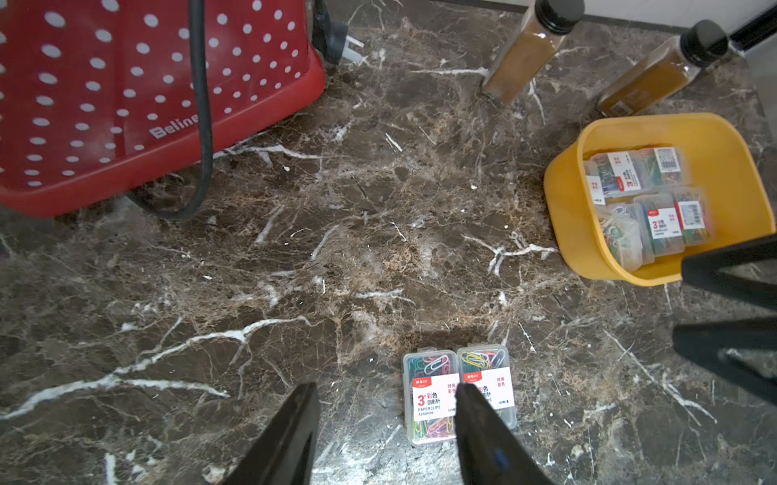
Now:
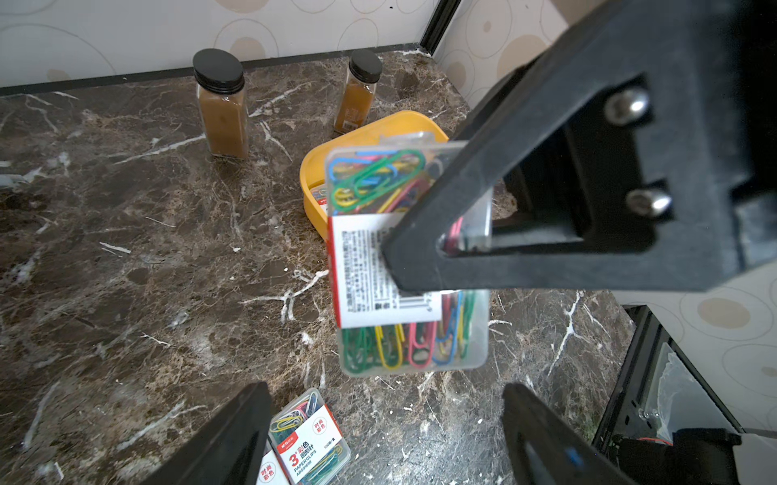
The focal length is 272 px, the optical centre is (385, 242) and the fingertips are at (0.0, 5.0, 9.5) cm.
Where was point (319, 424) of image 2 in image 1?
[500, 380]
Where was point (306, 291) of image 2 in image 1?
[516, 256]
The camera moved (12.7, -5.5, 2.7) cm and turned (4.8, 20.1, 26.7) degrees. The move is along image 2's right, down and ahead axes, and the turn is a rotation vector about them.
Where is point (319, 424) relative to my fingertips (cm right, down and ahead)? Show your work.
Same point in image 1: (500, 380)
Lens distortion: small
Without the rotation = (500, 380) rotated by (-4.8, -20.1, -26.7) degrees = (453, 350)
Shift in x = 453 - 319 = 134 px
Pixels from centre = 453 - 385 = 68 px
Depth = (focal length * move right - pixels from centre * move ahead) / shift = (272 * 12.7 - 68 * 2.7) / 134 = (3454.4 - 183.6) / 134 = 3270.8 / 134 = 24.4 cm
Right of the camera ≈ -5.9 cm
Down from the camera ≈ 15.3 cm
From the fingertips = (right, down, depth) - fingertips = (-5.9, 15.3, 24.4) - (0.0, 5.0, 9.5) = (-5.9, 10.3, 14.9) cm
If I closed now, would that point be between the fingertips? no
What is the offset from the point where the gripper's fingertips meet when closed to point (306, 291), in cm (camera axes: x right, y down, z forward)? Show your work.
Same point in image 1: (516, 256)
Lens distortion: small
Without the rotation = (516, 256) rotated by (-4.8, -20.1, -26.7) degrees = (413, 242)
Shift in x = 413 - 306 = 107 px
Pixels from centre = 413 - 385 = 28 px
Depth = (focal length * move right - pixels from centre * move ahead) / shift = (272 * 12.7 - 28 * 2.7) / 107 = (3454.4 - 75.6) / 107 = 3378.8 / 107 = 31.6 cm
Right of the camera ≈ -9.1 cm
Down from the camera ≈ 5.3 cm
From the fingertips = (right, down, depth) - fingertips = (-9.1, 5.3, 31.6) - (0.0, 5.0, 9.5) = (-9.1, 0.3, 22.1) cm
If I closed now, would that point be between the fingertips? no
